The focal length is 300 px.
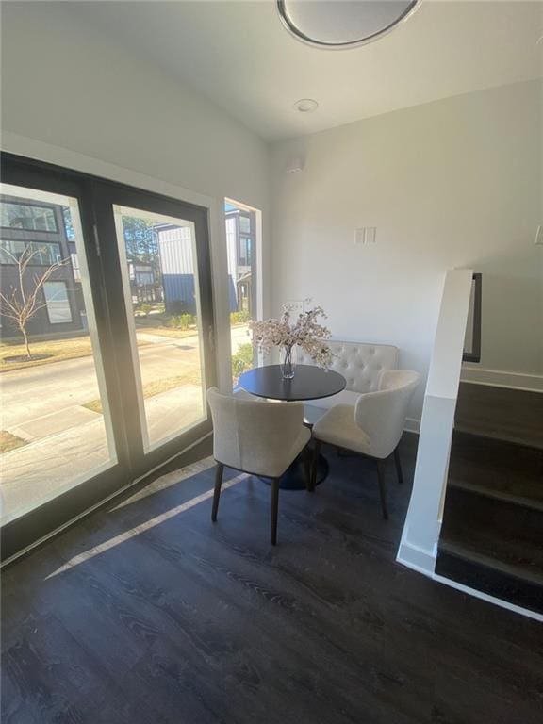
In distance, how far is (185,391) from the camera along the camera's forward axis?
279cm

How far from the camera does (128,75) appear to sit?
1.90m

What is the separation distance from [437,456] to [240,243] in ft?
9.09

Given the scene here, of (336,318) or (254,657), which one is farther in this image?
(336,318)

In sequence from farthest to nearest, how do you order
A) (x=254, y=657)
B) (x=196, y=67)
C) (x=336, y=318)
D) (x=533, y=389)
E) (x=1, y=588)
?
(x=336, y=318), (x=533, y=389), (x=196, y=67), (x=1, y=588), (x=254, y=657)

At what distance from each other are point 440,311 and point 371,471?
1392 mm

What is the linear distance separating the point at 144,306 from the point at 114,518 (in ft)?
4.89

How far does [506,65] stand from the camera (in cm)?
205

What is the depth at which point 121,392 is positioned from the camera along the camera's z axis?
214 cm

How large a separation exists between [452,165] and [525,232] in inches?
31.9

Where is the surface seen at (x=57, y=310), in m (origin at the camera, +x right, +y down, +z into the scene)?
(-1.28, -0.31, 1.78)

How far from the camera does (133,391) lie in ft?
7.30

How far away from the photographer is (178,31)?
175cm

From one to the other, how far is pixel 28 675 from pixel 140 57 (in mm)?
3343

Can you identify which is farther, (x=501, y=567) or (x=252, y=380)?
(x=252, y=380)

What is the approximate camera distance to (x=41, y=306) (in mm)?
1715

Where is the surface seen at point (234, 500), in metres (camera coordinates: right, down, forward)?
(-0.27, 0.99, 2.15)

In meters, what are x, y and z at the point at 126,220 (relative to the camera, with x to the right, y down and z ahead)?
(-1.00, -0.98, 2.08)

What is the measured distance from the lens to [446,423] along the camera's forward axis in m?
1.45

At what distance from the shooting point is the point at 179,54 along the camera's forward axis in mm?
1939

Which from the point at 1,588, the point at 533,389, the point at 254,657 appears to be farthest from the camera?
the point at 533,389

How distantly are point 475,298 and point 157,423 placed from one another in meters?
2.82

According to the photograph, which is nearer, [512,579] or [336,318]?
[512,579]
